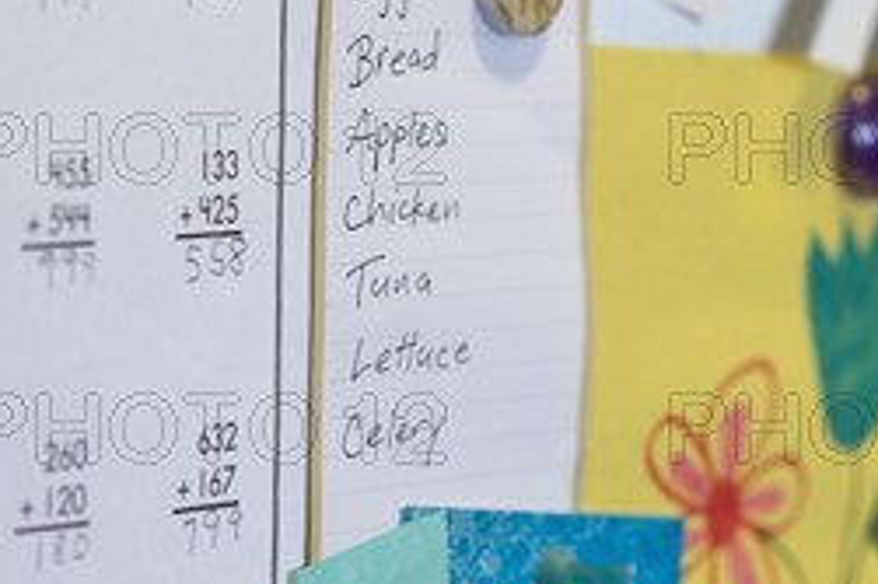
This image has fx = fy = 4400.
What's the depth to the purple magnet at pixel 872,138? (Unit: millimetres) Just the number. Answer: 979
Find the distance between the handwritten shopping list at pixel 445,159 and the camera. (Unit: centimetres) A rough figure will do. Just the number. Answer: 86
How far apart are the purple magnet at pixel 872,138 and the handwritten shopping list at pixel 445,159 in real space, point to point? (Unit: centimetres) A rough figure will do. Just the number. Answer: 15
